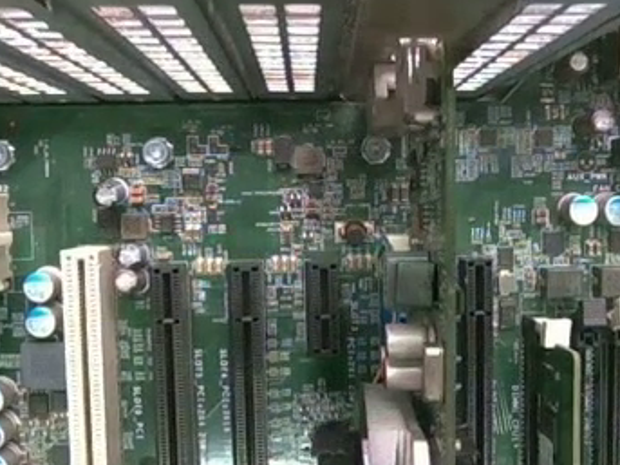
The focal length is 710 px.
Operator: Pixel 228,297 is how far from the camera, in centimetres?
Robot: 19.6 cm
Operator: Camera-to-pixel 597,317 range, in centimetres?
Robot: 17.8 cm
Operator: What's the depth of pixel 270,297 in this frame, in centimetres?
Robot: 19.6 cm
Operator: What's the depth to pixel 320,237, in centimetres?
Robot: 19.6 cm
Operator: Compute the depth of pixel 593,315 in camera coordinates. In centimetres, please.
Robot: 17.8 cm
